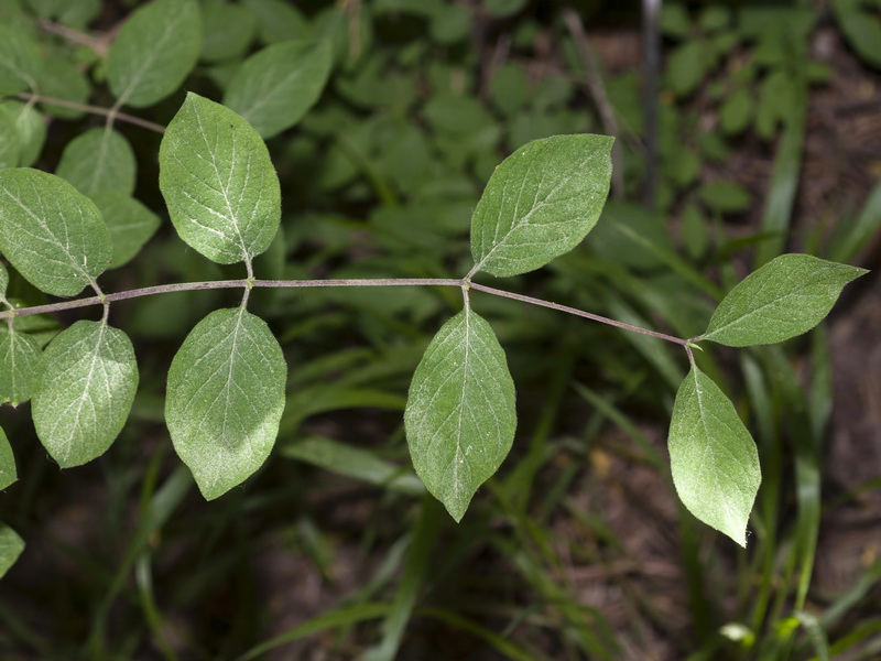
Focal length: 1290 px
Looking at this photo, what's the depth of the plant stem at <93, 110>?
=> Estimated at 14.8 in.
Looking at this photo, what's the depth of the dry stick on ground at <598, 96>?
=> Estimated at 21.8 in.
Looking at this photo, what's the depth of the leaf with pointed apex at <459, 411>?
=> Estimated at 11.9 in.
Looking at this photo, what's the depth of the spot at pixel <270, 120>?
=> Estimated at 15.0 in.
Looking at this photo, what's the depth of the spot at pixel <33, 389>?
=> Estimated at 12.3 in.
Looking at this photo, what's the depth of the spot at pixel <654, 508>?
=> Estimated at 23.0 in.
